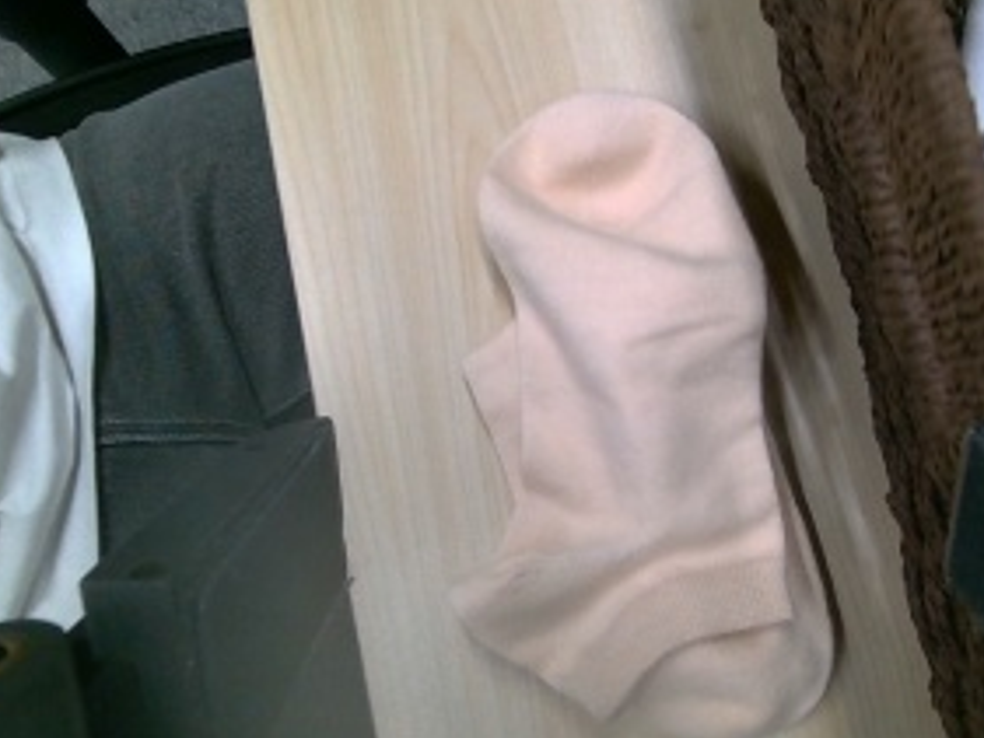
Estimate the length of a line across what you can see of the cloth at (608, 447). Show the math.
Physical span ≈ 19.2 cm
Opposite edges: (542, 114), (665, 731)
Span in pixels = √((665 − 542)² + (731 − 114)²) = 629 px
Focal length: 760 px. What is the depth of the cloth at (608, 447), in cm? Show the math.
Depth = focal length × physical span ÷ span in pixels = 760 × 19.2 ÷ 629 = 23.2 cm
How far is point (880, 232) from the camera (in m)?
0.17
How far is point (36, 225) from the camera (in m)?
0.34
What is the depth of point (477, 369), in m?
0.24
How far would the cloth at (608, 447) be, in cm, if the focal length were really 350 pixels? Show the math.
Depth = focal length × physical span ÷ span in pixels = 350 × 19.2 ÷ 629 = 10.7 cm
